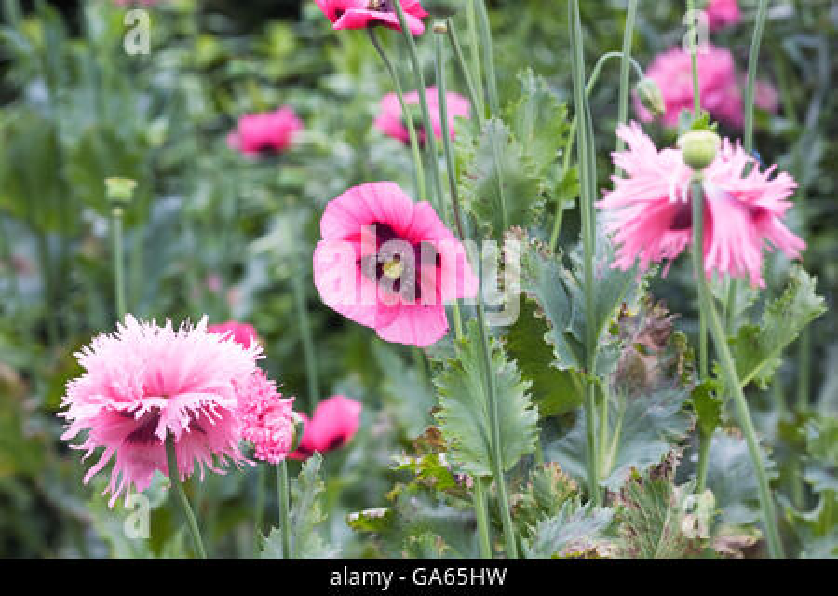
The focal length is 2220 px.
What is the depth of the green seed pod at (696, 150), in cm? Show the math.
Endpoints: (677, 143), (721, 143)
Actual size ≈ 2.3 cm
Size in pixels = 721 - 677 = 44 px
Distance = focal length * actual size / size in pixels = 2220 * 2.3 / 44 = 116.0 cm
